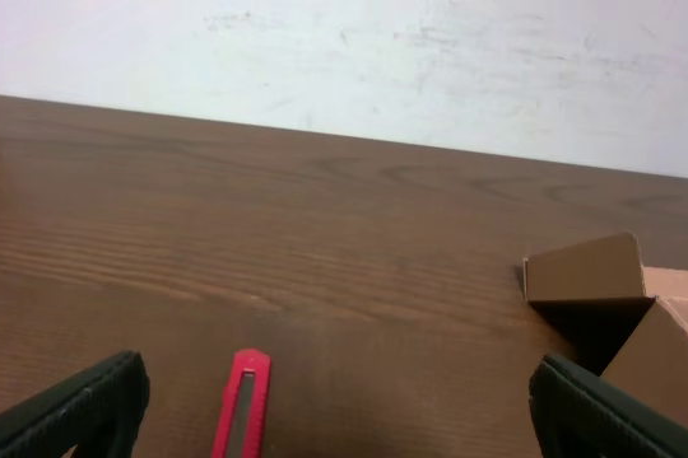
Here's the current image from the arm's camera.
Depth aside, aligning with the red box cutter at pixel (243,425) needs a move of 52 mm left and 132 mm down.
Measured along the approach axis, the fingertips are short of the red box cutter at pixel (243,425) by 91 mm.
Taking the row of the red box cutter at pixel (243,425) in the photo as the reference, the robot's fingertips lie above it.
